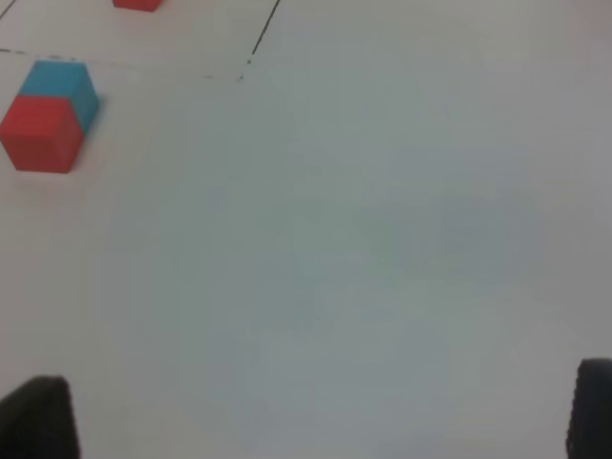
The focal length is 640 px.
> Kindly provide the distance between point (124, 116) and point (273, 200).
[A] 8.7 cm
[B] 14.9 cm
B
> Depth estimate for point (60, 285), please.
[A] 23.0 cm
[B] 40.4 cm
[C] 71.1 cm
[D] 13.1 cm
B
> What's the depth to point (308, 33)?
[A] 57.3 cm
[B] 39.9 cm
A
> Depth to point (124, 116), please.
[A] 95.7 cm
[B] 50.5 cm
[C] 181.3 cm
B
